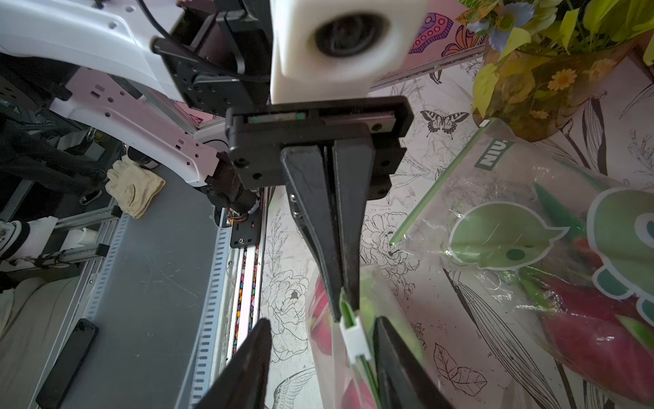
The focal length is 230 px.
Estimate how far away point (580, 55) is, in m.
0.286
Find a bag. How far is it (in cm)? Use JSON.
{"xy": [521, 219], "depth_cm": 29.2}
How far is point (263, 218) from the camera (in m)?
0.526
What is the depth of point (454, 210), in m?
0.349
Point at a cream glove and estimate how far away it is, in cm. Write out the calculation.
Position in the image: (133, 185)
Endpoints: (118, 202), (142, 168)
Span in the image = √((142 - 118)² + (202 - 168)²) = 42 px
Actual span ≈ 12.0 cm
Distance from the camera = focal length × actual span / span in the image = 230 × 12.0 / 42 = 65.7 cm
